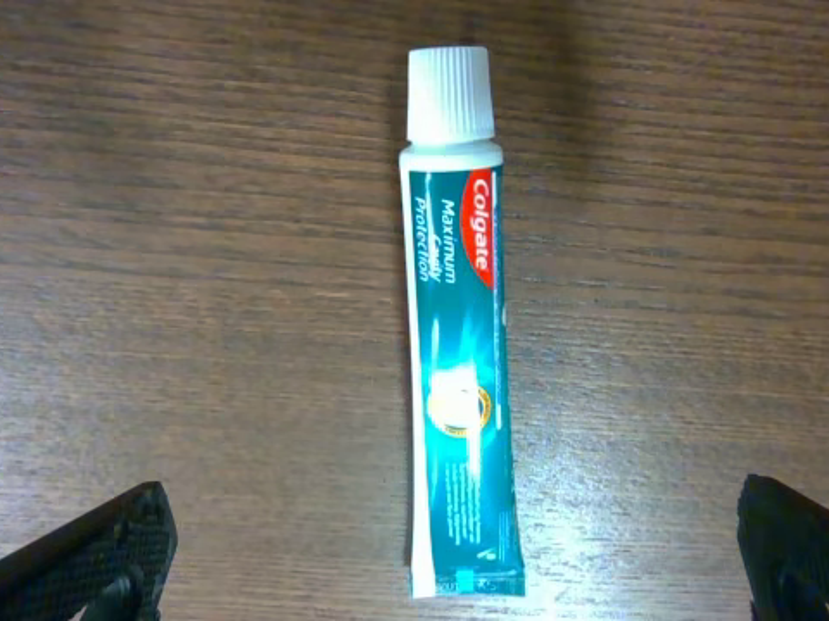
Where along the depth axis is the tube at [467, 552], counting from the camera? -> Approx. 15.3 cm.
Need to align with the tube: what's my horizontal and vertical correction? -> Right: 0.7 cm; down: 5.3 cm.
